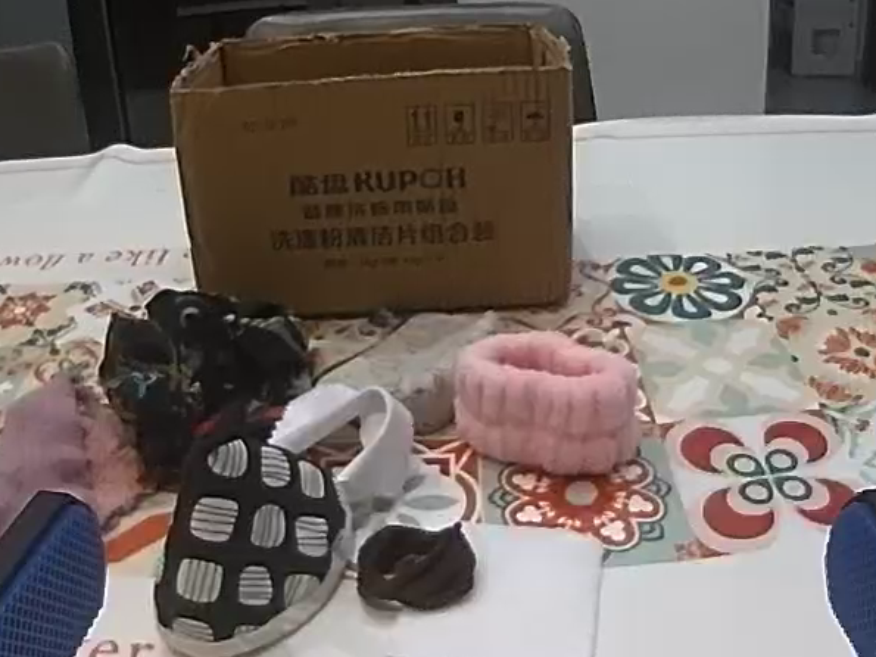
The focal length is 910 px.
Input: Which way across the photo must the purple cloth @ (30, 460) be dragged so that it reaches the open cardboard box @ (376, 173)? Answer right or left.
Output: right
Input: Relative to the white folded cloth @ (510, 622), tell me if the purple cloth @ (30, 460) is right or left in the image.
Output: left
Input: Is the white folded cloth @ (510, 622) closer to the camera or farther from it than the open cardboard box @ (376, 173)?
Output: closer
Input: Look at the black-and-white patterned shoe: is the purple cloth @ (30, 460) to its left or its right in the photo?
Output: left
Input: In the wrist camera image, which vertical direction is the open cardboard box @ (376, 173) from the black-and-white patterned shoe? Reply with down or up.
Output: up
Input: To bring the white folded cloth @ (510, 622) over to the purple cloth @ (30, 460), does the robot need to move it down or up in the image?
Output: up
